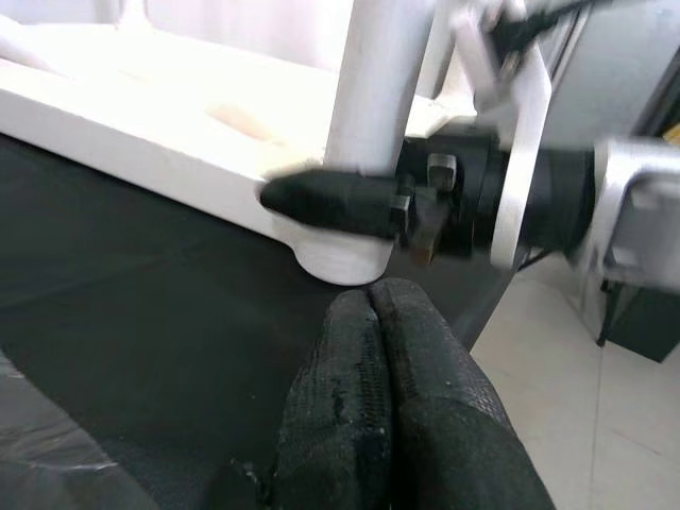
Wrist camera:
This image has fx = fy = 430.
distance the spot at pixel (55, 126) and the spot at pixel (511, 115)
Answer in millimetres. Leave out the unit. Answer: 309
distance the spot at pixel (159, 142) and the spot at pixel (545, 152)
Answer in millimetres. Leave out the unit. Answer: 229
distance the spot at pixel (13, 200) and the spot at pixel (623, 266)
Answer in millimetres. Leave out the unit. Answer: 323
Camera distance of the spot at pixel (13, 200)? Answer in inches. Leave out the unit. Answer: 10.3
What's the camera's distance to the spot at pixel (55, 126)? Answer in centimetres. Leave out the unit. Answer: 30.9
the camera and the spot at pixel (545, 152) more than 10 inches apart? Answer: No
